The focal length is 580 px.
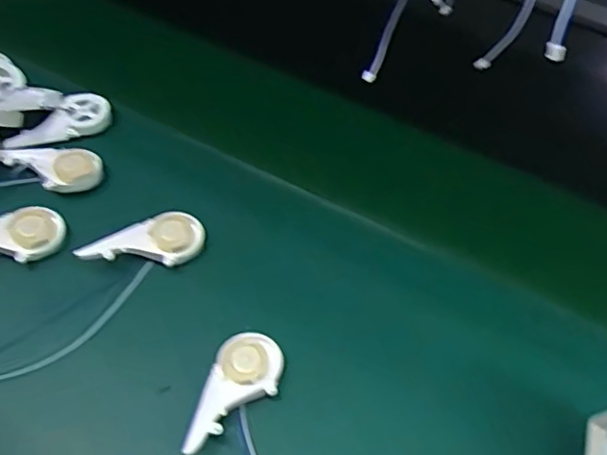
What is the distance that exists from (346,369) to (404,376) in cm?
4.8

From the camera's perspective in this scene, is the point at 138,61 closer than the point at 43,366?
No

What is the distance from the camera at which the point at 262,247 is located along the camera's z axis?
52.0 cm

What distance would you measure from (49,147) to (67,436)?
25.2cm

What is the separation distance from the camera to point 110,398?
43.6cm

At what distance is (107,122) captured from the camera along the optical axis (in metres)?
0.561

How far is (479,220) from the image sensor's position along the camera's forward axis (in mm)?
647

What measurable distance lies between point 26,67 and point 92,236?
236mm

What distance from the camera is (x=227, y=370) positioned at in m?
0.433

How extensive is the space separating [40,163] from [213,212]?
0.157m

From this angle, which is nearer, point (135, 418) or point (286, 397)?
point (135, 418)

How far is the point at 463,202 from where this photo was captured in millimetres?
656

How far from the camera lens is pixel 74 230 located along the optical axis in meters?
0.502

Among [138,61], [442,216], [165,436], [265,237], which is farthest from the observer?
[138,61]

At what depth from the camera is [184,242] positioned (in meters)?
0.489

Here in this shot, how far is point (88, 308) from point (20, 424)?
0.089m

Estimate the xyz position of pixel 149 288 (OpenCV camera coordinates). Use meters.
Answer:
(-0.122, 0.048, 0.476)

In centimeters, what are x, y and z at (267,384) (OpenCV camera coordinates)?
(-2.5, 11.1, 42.4)

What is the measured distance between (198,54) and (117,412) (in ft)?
1.559

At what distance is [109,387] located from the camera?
440mm

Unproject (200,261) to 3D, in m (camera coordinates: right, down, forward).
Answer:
(-0.086, 0.028, 0.495)

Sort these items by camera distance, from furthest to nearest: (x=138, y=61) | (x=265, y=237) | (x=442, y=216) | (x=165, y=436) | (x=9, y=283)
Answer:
(x=138, y=61), (x=442, y=216), (x=265, y=237), (x=9, y=283), (x=165, y=436)

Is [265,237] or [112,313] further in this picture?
[265,237]
